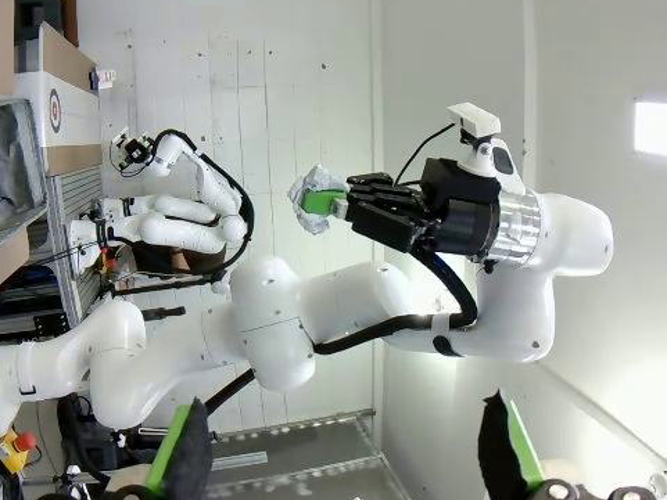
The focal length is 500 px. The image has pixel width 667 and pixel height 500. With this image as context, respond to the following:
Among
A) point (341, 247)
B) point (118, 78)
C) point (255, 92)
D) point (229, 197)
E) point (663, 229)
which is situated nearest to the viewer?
point (663, 229)

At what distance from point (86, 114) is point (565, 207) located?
240.7 cm

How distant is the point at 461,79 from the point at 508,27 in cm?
50.4

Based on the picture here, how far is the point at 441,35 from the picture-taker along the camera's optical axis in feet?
9.547

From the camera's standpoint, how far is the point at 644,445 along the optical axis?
167.5cm

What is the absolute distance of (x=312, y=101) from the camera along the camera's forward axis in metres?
3.603

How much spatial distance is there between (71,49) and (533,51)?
7.094 ft

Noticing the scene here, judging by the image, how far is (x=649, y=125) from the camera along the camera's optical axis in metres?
1.568

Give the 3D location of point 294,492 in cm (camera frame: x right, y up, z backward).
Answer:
(-28.7, -183.2, -349.6)

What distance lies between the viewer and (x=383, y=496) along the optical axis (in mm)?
3604

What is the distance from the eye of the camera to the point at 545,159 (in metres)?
2.231

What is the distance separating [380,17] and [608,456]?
331.9 centimetres

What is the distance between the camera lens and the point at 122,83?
312.7cm

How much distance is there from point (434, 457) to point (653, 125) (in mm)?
2788

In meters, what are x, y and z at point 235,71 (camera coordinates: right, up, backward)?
(-0.689, 1.277, -3.380)

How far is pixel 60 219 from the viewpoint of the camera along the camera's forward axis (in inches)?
68.59

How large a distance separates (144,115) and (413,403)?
2.911 meters

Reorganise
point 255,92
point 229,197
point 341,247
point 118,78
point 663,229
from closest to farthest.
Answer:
1. point 663,229
2. point 229,197
3. point 118,78
4. point 255,92
5. point 341,247

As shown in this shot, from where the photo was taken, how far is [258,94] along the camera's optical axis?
3.467 m

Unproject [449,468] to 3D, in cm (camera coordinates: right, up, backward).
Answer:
(83.2, -153.1, -324.9)

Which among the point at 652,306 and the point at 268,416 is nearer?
the point at 652,306

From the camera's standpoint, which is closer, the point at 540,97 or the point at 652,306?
the point at 652,306

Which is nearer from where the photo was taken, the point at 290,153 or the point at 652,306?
the point at 652,306
